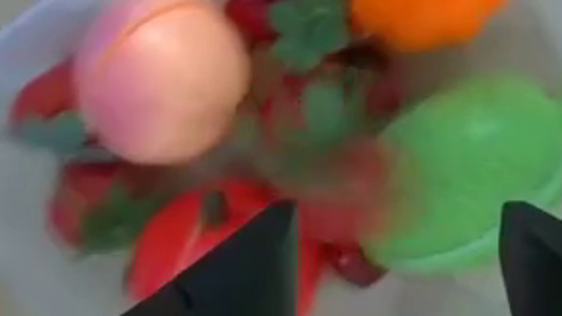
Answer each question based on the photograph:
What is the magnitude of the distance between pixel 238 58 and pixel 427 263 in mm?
79

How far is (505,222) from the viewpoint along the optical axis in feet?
0.334

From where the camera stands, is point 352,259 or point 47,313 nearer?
point 352,259

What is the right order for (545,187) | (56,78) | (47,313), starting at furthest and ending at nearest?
(47,313)
(56,78)
(545,187)

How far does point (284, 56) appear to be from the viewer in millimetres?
185

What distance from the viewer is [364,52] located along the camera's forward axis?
18.9 cm

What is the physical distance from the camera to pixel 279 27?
7.24 inches

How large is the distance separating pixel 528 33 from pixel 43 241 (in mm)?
204

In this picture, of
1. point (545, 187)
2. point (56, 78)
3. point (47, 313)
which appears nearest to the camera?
point (545, 187)

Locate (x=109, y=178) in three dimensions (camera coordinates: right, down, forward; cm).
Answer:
(-5.6, 0.6, 21.7)

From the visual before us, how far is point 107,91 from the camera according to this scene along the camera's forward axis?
0.188 m

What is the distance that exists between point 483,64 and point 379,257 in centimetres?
7.4

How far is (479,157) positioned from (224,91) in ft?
0.244

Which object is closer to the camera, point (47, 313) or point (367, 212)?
point (367, 212)

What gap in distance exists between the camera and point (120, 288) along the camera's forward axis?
26.5 cm

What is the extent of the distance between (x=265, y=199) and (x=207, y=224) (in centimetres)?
1.9

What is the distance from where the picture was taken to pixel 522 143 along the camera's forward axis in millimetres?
160

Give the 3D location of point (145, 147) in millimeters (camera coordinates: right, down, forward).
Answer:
(-40, -4, 196)

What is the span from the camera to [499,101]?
6.41 inches

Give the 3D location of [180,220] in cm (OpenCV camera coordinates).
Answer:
(-3.0, 1.9, 20.0)

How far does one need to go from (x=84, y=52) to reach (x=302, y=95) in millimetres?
67

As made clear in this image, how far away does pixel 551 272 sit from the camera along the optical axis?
0.274 ft
